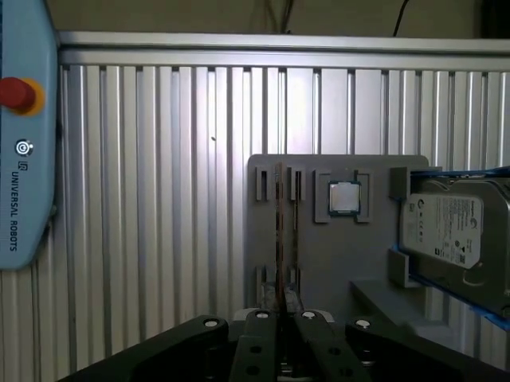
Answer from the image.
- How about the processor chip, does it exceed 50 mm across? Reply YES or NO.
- NO.
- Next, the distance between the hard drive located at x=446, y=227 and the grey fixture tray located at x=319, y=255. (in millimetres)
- Looks like 131 mm.
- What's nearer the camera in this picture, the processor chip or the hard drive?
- I'd say the hard drive.
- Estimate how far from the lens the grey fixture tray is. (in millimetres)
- Approximately 353 mm.
